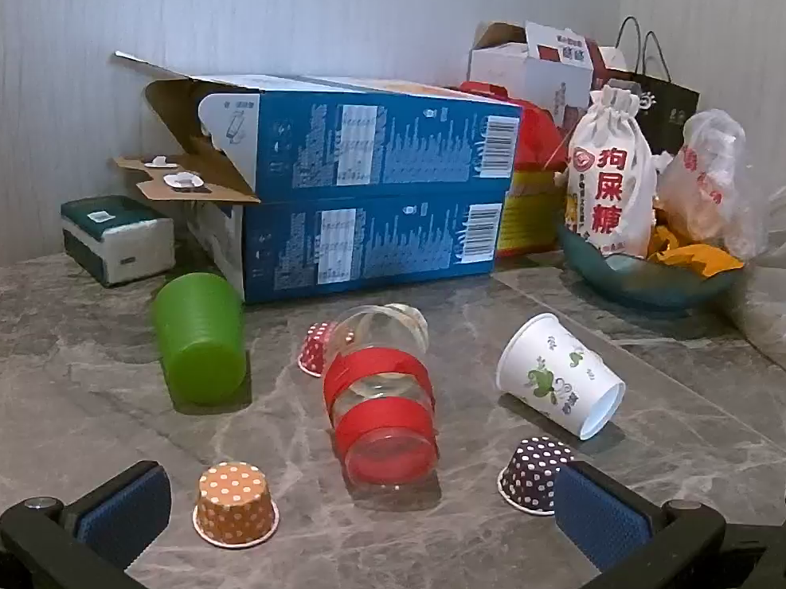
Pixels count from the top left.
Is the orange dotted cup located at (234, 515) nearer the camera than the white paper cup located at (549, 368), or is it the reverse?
Going with the orange dotted cup.
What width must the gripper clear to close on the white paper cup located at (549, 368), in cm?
About 5.7 cm.
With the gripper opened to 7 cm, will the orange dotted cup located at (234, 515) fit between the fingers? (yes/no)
Yes
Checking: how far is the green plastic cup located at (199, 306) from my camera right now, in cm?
The camera is 41.2 cm from the green plastic cup located at (199, 306).
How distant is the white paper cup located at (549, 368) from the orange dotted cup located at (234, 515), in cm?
My estimate is 23.3 cm.
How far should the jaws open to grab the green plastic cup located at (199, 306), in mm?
60 mm wide.
